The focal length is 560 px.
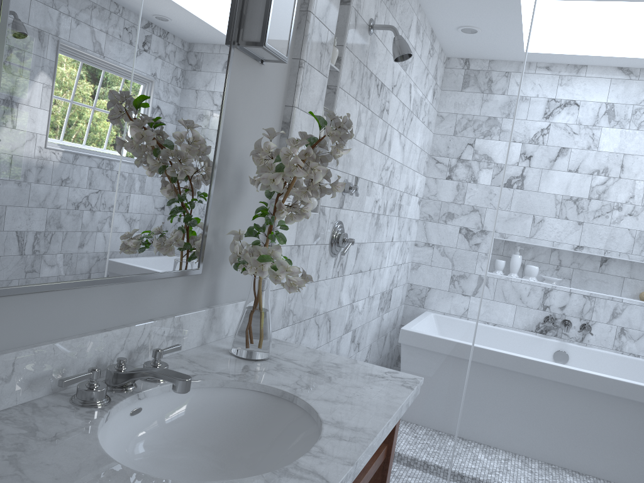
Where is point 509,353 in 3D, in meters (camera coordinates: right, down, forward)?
(1.56, 0.93, 4.64)

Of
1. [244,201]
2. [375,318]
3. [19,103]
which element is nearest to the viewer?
[19,103]

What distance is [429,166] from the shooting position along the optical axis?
648 cm

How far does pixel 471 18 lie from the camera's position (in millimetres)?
6212

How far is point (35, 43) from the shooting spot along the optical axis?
37.9 inches

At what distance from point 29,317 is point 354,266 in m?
4.15

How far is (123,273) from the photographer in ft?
4.18

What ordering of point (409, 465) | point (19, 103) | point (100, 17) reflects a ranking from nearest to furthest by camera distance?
point (19, 103), point (100, 17), point (409, 465)

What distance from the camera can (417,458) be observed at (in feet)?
14.1

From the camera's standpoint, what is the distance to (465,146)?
639 cm

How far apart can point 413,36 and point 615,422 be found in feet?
14.3

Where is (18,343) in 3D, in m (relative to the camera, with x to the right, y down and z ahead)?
(-0.58, 0.20, 1.07)

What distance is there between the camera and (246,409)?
1383mm

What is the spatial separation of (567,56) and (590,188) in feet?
5.18

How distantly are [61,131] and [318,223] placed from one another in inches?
157

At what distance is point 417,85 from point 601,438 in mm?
3976

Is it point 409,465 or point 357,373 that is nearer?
point 357,373

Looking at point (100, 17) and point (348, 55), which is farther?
point (348, 55)

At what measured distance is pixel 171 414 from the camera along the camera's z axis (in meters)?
1.31

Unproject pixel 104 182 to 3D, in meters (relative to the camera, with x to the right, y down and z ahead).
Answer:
(-0.46, -0.12, 1.17)

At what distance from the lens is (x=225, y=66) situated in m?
1.51

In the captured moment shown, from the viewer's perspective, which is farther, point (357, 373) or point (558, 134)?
point (558, 134)

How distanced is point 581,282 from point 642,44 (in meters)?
2.66
